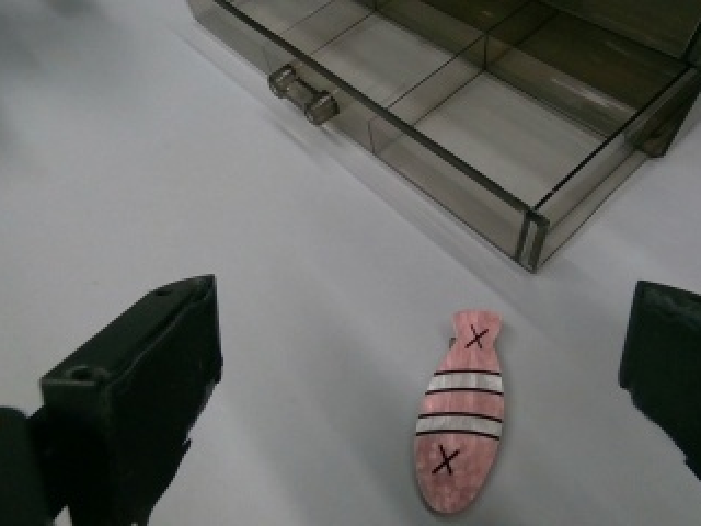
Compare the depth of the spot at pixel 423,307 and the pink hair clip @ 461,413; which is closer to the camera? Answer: The pink hair clip @ 461,413.
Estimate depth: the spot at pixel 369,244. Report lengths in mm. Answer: Approx. 171mm.
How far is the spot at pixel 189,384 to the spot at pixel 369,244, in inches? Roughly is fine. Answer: Approx. 4in.
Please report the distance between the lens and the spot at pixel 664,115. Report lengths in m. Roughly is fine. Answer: Approx. 0.16m.
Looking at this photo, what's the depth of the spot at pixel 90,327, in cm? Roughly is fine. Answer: Approx. 17cm.
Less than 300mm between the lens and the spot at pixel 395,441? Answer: Yep.
